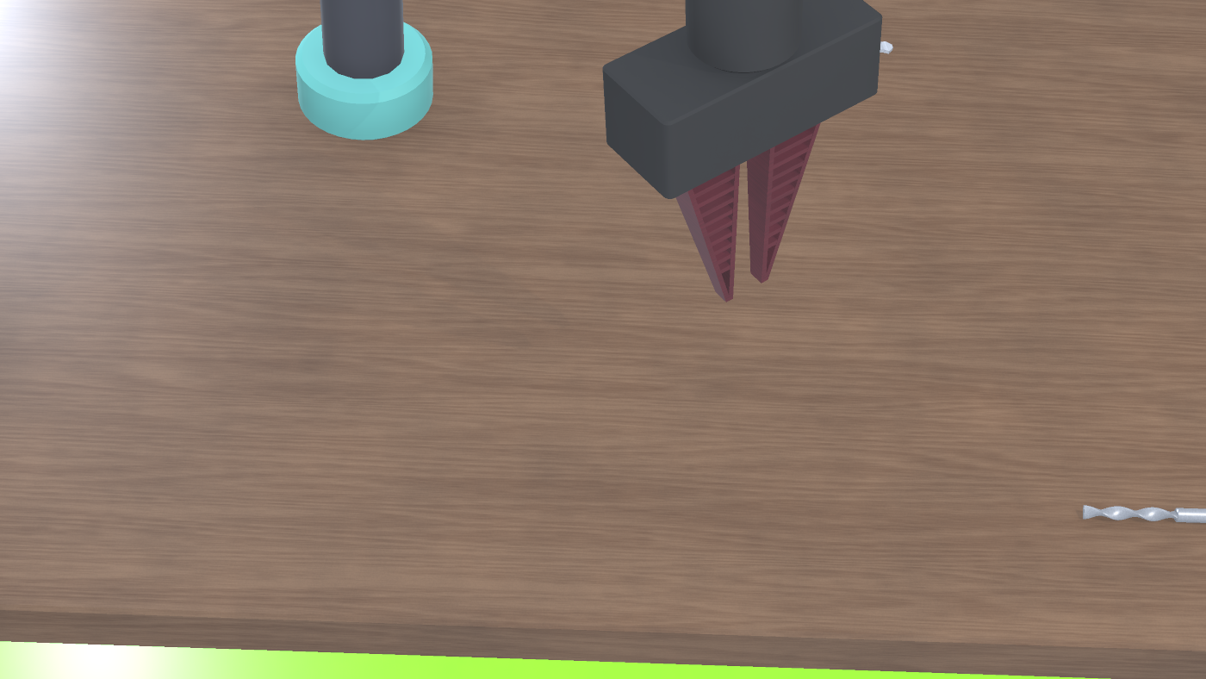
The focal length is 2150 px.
> In this photo, does the surface at (x=351, y=65) lie less than 3 m from the point the shot was taken from?
Yep.
> Is the surface at (x=736, y=58) or the surface at (x=792, y=426) the nearer one?
It's the surface at (x=736, y=58).
> farther from camera: the surface at (x=702, y=252) than the surface at (x=399, y=32)?
Nope.
> How far would I have to move to get from the surface at (x=736, y=58) to the surface at (x=423, y=84) in a straight line?
Somewhere around 0.351 m.
> Is the surface at (x=549, y=231) less than 0.6 m away from where the picture was taken?
Nope.
